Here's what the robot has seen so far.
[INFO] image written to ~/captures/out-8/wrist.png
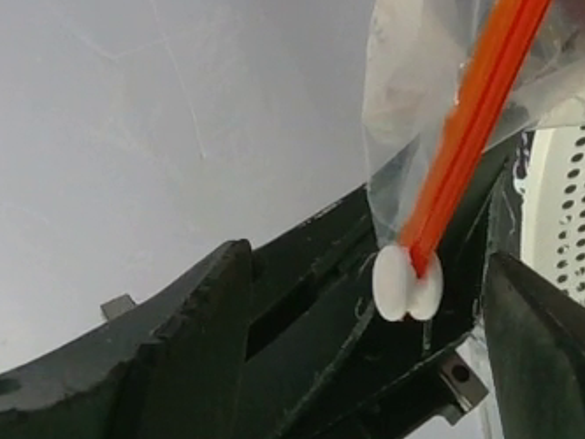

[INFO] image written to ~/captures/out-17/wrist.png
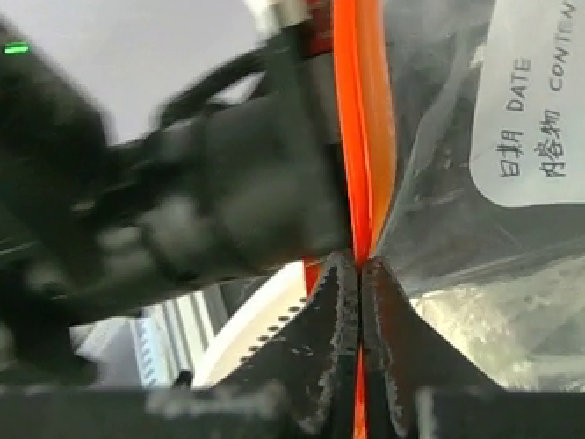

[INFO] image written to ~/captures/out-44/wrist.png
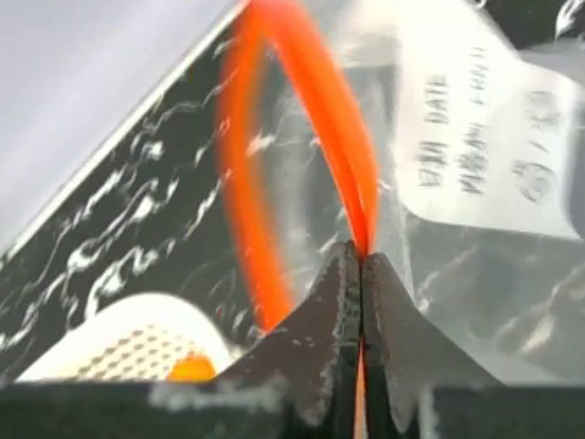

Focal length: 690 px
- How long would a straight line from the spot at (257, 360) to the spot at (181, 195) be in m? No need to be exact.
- 0.45 m
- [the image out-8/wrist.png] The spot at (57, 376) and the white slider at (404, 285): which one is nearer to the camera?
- the spot at (57, 376)
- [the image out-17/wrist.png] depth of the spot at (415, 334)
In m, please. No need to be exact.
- 0.10 m
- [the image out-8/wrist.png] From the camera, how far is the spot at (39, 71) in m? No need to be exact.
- 0.50 m
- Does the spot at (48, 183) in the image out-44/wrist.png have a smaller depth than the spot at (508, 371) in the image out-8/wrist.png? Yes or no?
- no
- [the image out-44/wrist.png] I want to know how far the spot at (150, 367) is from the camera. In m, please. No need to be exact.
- 0.46 m
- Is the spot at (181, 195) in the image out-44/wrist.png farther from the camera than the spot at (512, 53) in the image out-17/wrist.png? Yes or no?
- yes
